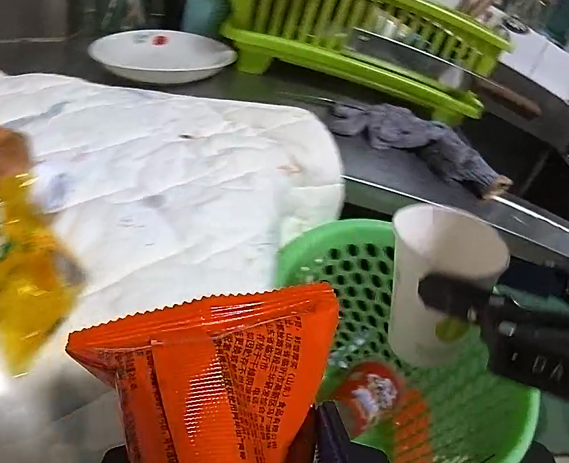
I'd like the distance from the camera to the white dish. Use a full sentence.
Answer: Looking through the camera, the white dish is about 52.8 cm away.
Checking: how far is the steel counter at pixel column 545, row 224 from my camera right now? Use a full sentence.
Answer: The camera sees the steel counter at pixel column 545, row 224 at a depth of 49.0 cm.
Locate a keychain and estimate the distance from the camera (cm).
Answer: I don't see a keychain.
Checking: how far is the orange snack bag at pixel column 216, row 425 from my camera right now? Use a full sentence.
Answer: The orange snack bag at pixel column 216, row 425 has a depth from the camera of 7.3 cm.
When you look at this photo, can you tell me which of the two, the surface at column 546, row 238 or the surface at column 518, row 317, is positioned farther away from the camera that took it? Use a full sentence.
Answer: For the surface at column 546, row 238 versus the surface at column 518, row 317, the deeper object is the surface at column 546, row 238.
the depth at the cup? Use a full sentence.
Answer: The cup lies at roughly 21.8 cm from the camera.
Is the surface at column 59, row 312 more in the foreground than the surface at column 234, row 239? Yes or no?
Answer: yes
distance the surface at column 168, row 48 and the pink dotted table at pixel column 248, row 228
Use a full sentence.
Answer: The camera can't see the pink dotted table from here.
